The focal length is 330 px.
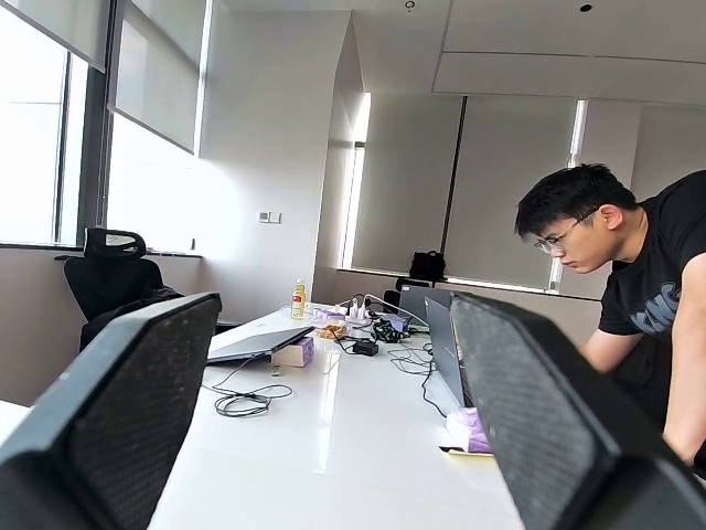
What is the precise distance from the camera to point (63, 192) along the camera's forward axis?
1622 millimetres

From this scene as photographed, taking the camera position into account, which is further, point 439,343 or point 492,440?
point 439,343

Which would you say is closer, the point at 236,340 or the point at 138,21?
the point at 236,340

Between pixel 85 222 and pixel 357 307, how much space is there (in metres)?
1.439

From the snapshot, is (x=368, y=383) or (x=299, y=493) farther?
(x=368, y=383)

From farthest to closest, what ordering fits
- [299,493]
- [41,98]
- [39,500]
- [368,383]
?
[41,98] > [368,383] > [299,493] > [39,500]

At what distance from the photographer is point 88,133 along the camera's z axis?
1688 millimetres

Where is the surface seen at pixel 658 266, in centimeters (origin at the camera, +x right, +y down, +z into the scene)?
(76.1, -4.2, 80.5)

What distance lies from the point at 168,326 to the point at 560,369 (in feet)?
0.263

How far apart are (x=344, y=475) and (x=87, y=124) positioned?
206.6cm

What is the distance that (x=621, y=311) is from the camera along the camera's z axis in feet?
3.167

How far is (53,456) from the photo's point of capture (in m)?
0.048

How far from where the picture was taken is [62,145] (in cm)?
158.7

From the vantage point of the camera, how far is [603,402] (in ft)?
0.178

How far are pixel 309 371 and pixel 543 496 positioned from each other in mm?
886

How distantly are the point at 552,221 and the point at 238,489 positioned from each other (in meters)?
0.915

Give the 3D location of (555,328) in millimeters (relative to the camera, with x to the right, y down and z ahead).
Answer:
(45, 9, 70)

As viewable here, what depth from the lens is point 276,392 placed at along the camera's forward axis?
0.755 m

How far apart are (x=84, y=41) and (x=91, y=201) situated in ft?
2.460

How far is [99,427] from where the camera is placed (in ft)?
0.186

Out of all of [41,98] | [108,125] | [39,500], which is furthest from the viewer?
[108,125]

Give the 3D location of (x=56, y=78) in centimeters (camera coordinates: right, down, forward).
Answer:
(-133.2, -95.8, 153.6)

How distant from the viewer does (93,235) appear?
154.0 cm
